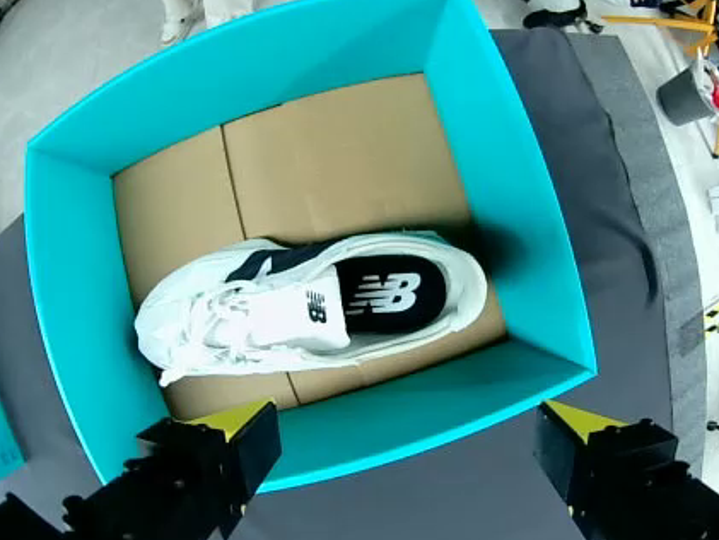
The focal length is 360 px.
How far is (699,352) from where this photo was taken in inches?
12.96

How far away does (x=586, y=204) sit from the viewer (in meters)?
0.327

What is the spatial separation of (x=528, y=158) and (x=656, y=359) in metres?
0.350

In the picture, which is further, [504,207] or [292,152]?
[292,152]

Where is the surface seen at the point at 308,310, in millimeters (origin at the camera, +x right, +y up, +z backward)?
(-33, -25, -224)

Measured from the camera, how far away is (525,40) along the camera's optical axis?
329mm

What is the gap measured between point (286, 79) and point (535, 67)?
277 millimetres

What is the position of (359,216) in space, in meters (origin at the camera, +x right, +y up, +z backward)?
(0.000, 0.048, -0.321)

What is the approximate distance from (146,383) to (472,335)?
32.4 centimetres

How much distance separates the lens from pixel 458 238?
0.321 metres

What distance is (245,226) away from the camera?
32.2 cm

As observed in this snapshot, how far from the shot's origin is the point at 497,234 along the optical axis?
0.919 ft

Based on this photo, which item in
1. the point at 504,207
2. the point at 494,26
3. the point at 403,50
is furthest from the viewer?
the point at 494,26

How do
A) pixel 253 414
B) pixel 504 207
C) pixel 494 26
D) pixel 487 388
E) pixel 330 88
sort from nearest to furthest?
pixel 253 414 < pixel 487 388 < pixel 504 207 < pixel 330 88 < pixel 494 26

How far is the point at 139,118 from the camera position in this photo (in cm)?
24.8

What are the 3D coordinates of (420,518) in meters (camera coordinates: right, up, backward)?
(0.059, -0.277, -0.326)

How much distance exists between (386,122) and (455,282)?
0.180m

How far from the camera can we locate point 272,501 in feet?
1.068

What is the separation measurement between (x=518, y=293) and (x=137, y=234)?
37.0 cm

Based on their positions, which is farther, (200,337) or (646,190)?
(646,190)

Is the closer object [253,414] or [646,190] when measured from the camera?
[253,414]

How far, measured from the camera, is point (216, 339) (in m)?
0.237

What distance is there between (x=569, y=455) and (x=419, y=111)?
32.1cm
